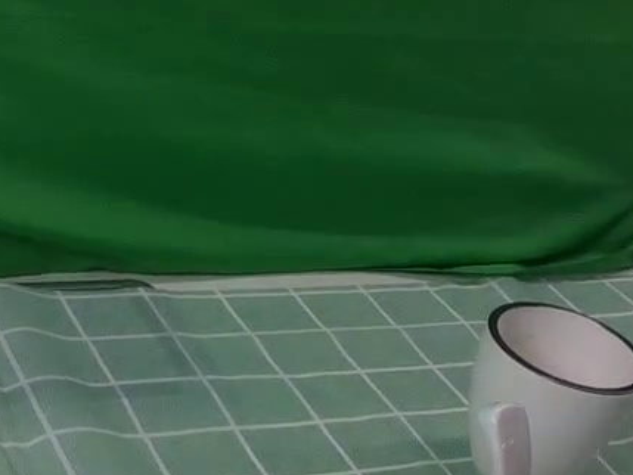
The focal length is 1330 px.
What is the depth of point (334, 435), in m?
0.651
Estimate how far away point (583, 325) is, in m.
0.647
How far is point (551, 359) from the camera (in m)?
0.642
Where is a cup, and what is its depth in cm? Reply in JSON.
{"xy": [555, 366], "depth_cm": 64.0}
